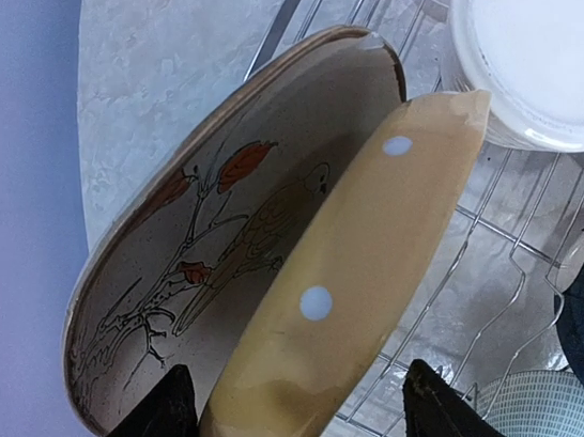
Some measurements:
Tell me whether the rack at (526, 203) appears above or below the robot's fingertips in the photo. Above.
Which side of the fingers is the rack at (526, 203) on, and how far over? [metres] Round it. Right 0.16 metres.
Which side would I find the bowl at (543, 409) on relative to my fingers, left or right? Right.
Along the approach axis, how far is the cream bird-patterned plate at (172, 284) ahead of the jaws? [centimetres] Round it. 4 centimetres.
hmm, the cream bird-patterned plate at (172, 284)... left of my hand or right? Left.
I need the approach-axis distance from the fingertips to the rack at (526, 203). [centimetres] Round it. 13 centimetres.
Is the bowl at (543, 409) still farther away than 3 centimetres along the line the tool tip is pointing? No.
